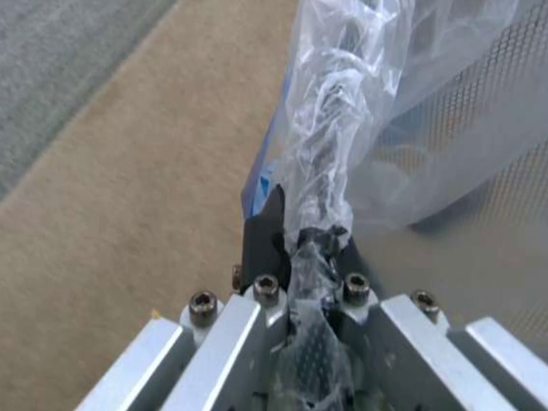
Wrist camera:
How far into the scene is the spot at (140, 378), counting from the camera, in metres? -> About 0.069m
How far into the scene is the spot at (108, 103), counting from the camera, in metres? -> About 0.523m
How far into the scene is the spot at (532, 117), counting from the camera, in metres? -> About 0.185m
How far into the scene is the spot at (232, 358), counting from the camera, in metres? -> About 0.071m
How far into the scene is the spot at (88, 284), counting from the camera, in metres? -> About 0.396m
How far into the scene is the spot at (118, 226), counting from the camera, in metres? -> About 0.441m
